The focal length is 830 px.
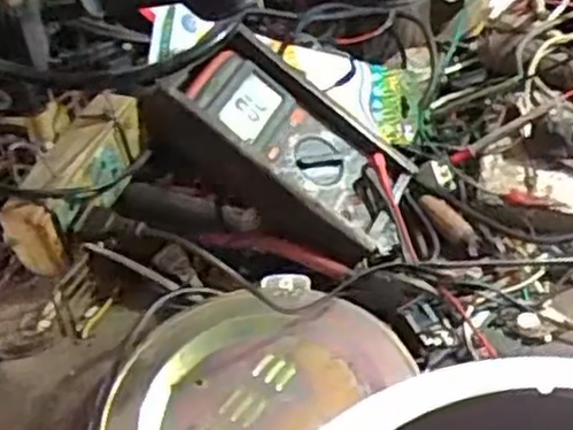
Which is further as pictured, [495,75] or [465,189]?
[495,75]

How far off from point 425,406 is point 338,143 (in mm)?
382

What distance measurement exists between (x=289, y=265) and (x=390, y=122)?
0.578 ft

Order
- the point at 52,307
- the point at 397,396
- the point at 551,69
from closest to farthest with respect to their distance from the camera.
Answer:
1. the point at 397,396
2. the point at 52,307
3. the point at 551,69

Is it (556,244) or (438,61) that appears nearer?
(556,244)

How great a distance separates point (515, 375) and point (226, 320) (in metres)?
0.300

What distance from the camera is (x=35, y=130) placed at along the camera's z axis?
0.592 meters

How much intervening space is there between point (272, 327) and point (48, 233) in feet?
0.552

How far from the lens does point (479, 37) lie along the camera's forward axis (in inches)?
32.48

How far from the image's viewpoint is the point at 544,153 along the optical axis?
0.717 m

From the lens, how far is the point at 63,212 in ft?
1.794

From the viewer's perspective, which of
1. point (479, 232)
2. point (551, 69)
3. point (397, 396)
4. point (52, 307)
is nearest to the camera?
point (397, 396)

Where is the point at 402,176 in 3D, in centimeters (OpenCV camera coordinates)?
(9.6, -3.2, 68.0)

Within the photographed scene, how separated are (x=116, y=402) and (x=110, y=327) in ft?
0.304

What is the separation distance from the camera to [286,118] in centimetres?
66.1

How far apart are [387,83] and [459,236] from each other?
172 mm

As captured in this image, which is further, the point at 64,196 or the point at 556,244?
the point at 556,244

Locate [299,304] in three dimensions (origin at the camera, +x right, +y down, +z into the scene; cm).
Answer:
(1.0, 6.5, 61.2)

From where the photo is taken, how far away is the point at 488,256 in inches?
26.00

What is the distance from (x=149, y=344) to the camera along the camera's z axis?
1.922 ft

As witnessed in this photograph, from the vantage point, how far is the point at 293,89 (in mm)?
682

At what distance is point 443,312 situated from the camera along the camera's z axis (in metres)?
0.609

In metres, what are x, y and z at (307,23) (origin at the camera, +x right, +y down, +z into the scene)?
(0.020, -0.188, 0.808)
